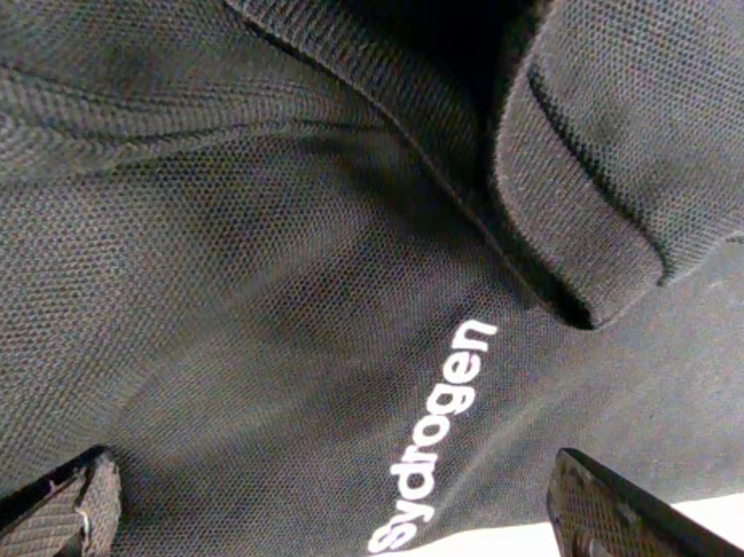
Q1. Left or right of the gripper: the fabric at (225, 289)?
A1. left

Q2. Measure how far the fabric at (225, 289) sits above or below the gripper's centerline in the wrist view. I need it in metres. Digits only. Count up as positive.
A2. 0.032

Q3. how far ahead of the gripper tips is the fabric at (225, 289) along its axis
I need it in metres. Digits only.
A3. 0.011

